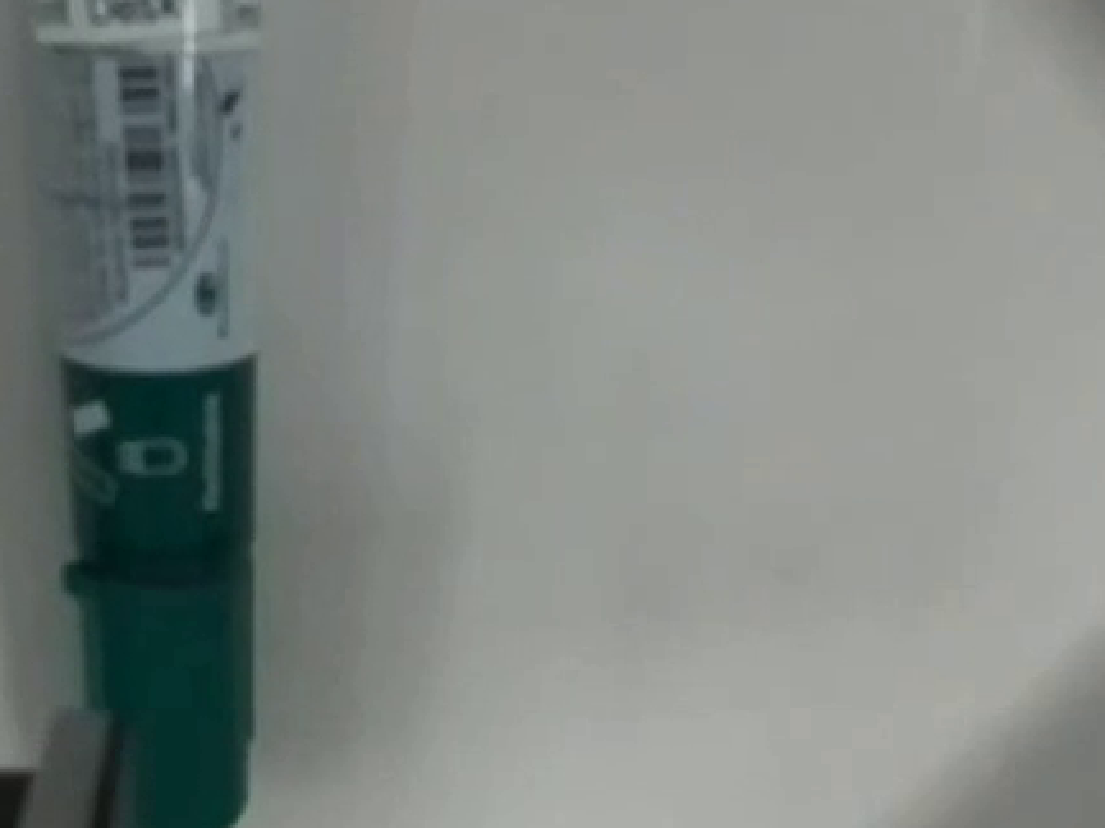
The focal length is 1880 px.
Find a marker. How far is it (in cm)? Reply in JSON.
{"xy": [154, 236], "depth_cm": 17.9}
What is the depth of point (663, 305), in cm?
20.7
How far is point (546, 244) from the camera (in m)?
0.204
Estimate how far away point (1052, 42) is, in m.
0.203
